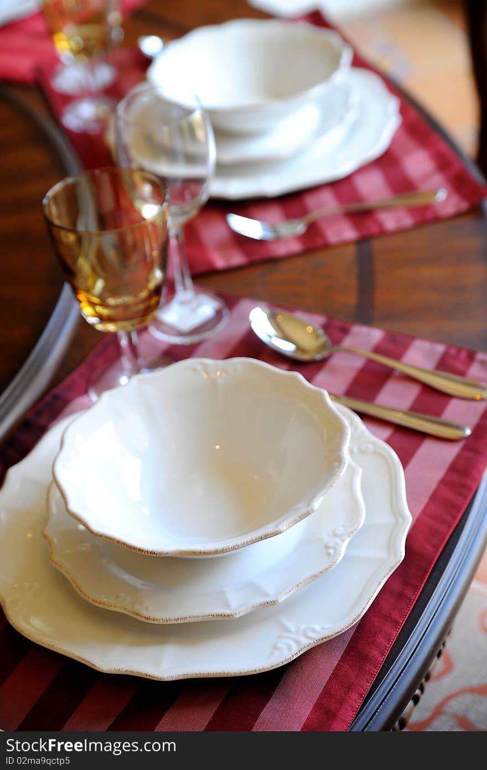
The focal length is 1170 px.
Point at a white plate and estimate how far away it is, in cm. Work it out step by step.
Location: (206, 575)
Endpoints: (70, 579), (345, 547)
Span in pixels = √((345 − 70)² + (579 − 547)²) = 277 px
Real span ≈ 16.3 cm
Distance from the camera = focal length × real span ÷ span in pixels = 1170 × 16.3 ÷ 277 = 68.8 cm
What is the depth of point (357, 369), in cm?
84.7
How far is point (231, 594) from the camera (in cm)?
67.2
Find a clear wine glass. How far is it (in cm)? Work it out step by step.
Location: (188, 177)
Endpoints: (158, 87), (195, 341)
Span in pixels = √((195 − 158)² + (341 − 87)²) = 257 px
Real span ≈ 20.0 cm
Distance from the camera = focal length × real span ÷ span in pixels = 1170 × 20.0 ÷ 257 = 91.1 cm
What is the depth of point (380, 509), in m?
0.723
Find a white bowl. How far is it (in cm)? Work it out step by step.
Location: (200, 457)
Endpoints: (55, 480), (348, 432)
Span in pixels = √((348 − 55)² + (480 − 432)²) = 297 px
Real span ≈ 18.4 cm
Distance from the camera = focal length × real span ÷ span in pixels = 1170 × 18.4 ÷ 297 = 72.5 cm
